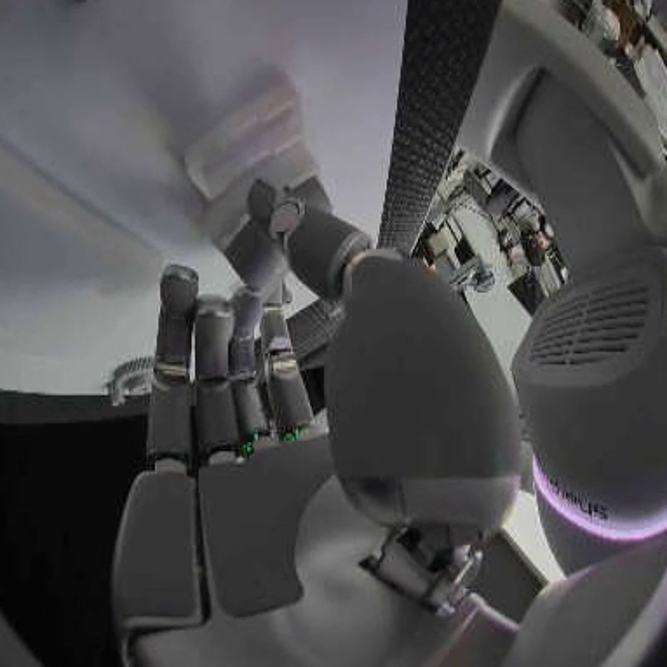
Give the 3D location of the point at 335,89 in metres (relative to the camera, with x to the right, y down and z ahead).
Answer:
(0.002, -0.096, 0.090)

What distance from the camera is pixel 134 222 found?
8.6 cm

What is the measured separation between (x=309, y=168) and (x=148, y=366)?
0.230 m

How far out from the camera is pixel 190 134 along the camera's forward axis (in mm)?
72

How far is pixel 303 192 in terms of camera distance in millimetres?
108

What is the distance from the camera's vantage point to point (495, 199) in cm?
187.0

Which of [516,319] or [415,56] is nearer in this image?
[415,56]

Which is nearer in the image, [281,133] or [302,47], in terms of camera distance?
[302,47]

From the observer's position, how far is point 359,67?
84mm

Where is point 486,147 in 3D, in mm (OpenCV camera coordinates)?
(214, -195, 238)

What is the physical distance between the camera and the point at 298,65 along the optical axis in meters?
0.072

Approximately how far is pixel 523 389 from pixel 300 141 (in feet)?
0.955

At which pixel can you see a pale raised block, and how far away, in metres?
[237,145], 0.084 metres

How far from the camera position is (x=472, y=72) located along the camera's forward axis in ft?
0.376

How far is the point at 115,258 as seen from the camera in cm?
9.3

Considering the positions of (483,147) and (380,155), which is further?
(483,147)

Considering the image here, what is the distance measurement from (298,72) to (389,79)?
0.056m

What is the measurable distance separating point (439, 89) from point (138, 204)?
200 millimetres
